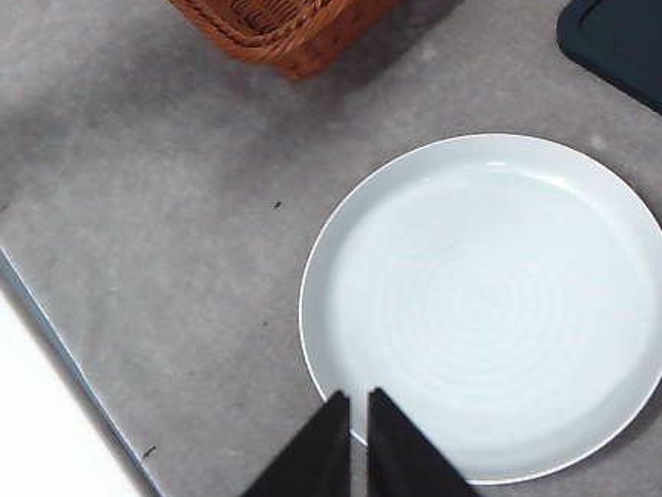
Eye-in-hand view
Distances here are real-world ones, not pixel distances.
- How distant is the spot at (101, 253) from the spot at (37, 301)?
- 2.0 inches
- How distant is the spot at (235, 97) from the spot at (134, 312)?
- 6.3 inches
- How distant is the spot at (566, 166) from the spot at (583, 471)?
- 6.1 inches
